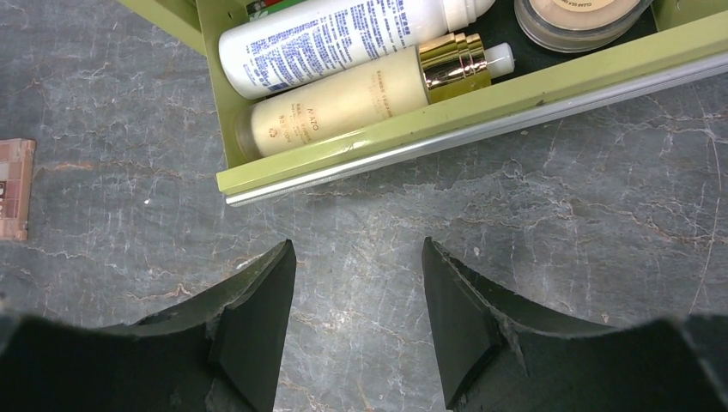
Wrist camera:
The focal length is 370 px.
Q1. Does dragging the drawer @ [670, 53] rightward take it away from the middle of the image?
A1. yes

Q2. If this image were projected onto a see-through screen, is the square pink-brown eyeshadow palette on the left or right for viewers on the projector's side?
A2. left

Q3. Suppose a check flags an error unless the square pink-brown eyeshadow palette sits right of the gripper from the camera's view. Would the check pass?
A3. no

